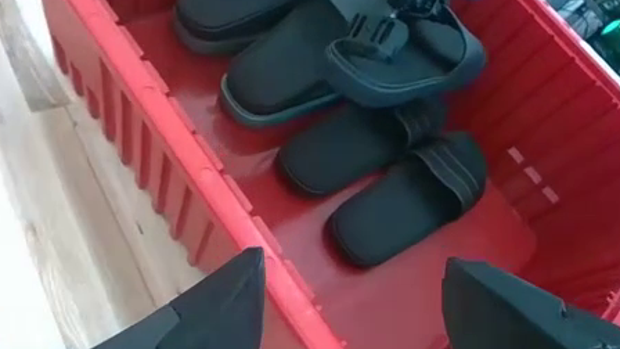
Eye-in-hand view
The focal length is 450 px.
Which has the larger depth value, pixel (465, 337) or pixel (108, 97)? pixel (108, 97)
Which has the larger depth value, pixel (413, 295) or pixel (104, 284)? pixel (413, 295)
Which has the larger depth value, pixel (500, 212) or pixel (339, 256)? pixel (500, 212)
Along the viewing direction, how far away is pixel (13, 212) in millimetres? Leave out the unit. 401
Please determine how far apart pixel (339, 256) and pixel (13, 212) are. Measure in millimetres. Leave out the unit. 321
